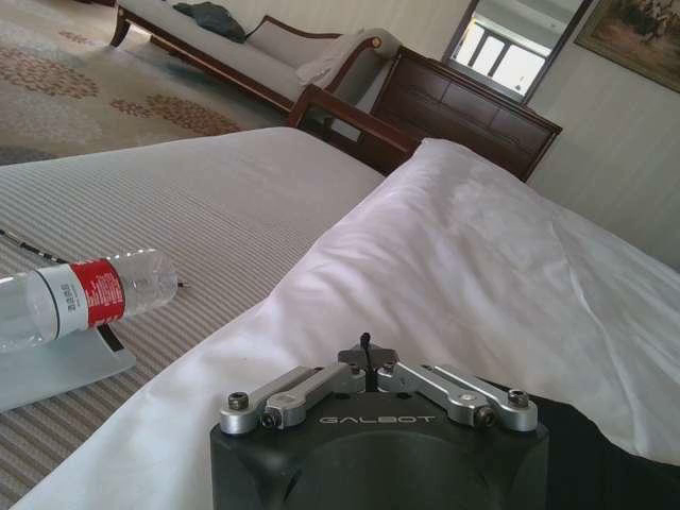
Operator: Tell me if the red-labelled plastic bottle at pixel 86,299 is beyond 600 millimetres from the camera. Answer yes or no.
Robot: no
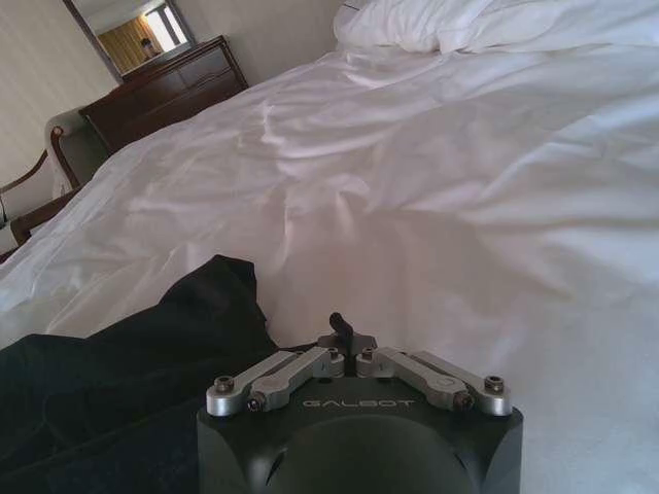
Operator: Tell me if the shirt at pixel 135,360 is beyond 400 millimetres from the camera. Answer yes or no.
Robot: no
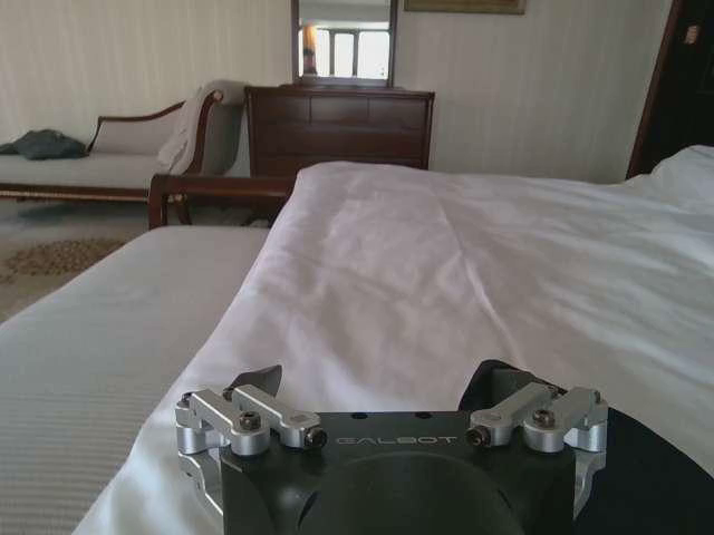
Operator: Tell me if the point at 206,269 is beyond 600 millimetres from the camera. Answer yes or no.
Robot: yes
